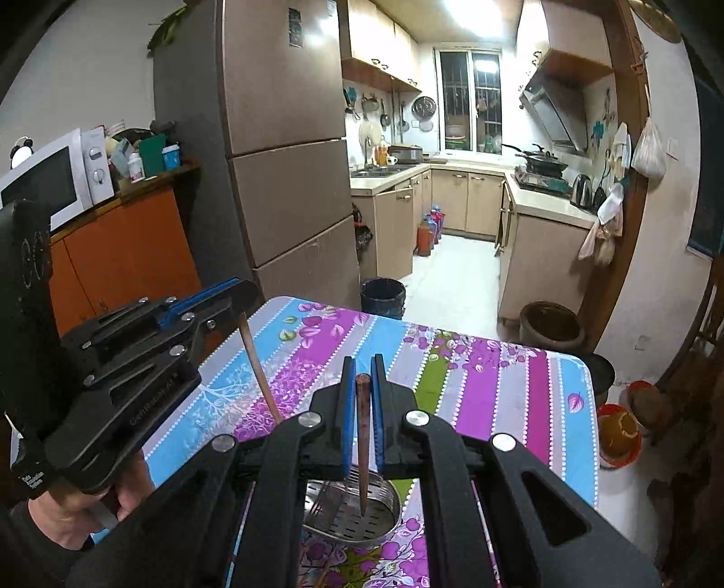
Question: Of the point at x=550, y=326 and pixel x=470, y=250, which is a longer way from the camera?
Answer: pixel x=470, y=250

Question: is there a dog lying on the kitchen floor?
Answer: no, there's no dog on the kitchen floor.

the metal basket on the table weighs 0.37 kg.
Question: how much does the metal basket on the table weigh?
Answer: 0.37 kg

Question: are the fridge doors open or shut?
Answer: the fridge doors are shut.

Question: Pick the nearer of pixel x=148, y=344 and the floral striped cloth at x=498, y=398.
Answer: pixel x=148, y=344

Question: distance camera the tall brown fridge at x=285, y=145
[cm]
Answer: 75.7

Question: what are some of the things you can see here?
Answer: fridge, microwave, table, metal basket, kettle, sink, bin

